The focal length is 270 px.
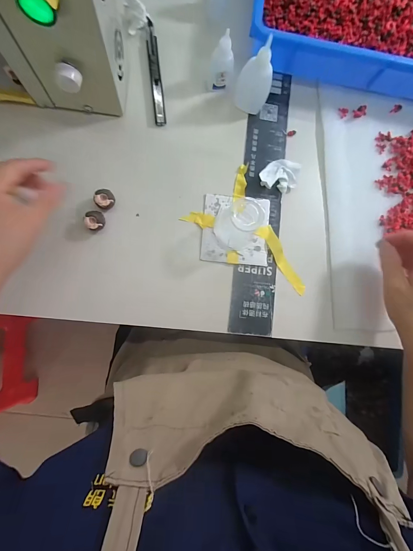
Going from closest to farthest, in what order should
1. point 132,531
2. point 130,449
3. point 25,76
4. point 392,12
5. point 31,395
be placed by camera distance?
point 132,531
point 130,449
point 25,76
point 392,12
point 31,395

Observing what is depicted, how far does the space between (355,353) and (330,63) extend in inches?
39.08

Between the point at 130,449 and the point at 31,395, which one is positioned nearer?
the point at 130,449

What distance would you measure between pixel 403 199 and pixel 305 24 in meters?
0.286

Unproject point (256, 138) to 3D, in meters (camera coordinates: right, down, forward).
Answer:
(0.071, -0.194, 0.386)

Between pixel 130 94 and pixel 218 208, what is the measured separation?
197mm

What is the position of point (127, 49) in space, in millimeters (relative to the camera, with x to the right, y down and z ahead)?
(-109, -311, 376)

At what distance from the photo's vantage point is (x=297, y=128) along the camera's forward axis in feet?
1.300

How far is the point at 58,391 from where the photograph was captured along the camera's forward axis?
1.063 metres

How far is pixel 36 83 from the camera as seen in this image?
31.2 cm

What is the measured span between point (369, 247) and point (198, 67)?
35.1cm

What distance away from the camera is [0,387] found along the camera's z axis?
856 millimetres

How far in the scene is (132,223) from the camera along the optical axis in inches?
13.97

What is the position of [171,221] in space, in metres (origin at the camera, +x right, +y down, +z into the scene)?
(-0.046, -0.071, 0.361)

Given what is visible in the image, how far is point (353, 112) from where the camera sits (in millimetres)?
399

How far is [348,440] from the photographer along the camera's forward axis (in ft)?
0.783

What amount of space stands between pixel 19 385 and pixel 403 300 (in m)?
1.178

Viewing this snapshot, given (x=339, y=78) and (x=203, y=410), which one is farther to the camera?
(x=339, y=78)

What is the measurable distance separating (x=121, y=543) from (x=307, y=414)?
0.172 m

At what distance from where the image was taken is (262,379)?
0.917 ft

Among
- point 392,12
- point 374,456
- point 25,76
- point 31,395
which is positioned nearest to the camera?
point 374,456

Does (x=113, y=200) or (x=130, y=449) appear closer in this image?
(x=130, y=449)

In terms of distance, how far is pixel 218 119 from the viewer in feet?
1.273
